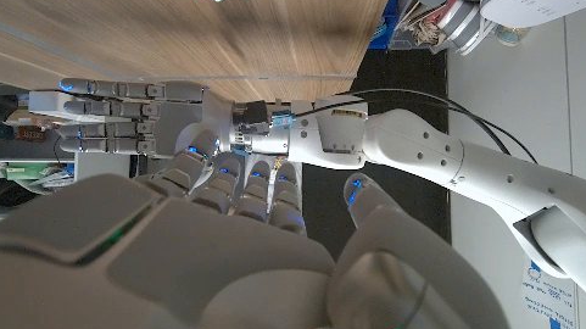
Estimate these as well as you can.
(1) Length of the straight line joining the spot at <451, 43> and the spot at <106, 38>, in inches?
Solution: 63.3 inches
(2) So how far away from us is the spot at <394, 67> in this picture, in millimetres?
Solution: 1745 millimetres
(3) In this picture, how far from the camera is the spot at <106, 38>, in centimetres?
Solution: 35.7 centimetres
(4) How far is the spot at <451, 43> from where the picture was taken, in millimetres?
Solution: 1423 millimetres
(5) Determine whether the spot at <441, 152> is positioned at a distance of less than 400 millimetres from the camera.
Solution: yep
